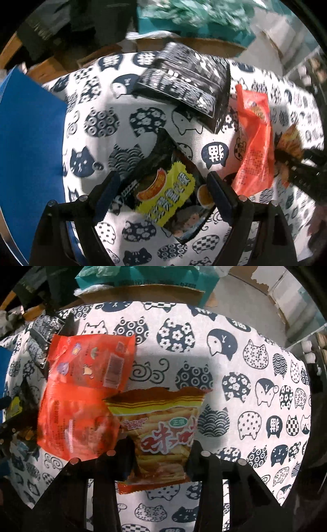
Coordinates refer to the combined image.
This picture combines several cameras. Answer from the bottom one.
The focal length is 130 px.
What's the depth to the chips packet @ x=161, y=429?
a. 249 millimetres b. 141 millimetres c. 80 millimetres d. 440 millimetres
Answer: c. 80 millimetres
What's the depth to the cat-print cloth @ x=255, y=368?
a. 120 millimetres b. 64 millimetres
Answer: a. 120 millimetres
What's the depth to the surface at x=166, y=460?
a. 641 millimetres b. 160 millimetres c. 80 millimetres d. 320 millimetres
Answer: c. 80 millimetres
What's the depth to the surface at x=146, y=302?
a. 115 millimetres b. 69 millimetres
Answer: a. 115 millimetres
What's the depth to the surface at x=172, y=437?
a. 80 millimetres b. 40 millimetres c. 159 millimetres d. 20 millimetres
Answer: a. 80 millimetres
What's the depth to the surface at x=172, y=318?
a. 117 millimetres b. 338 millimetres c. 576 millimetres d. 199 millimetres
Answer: a. 117 millimetres
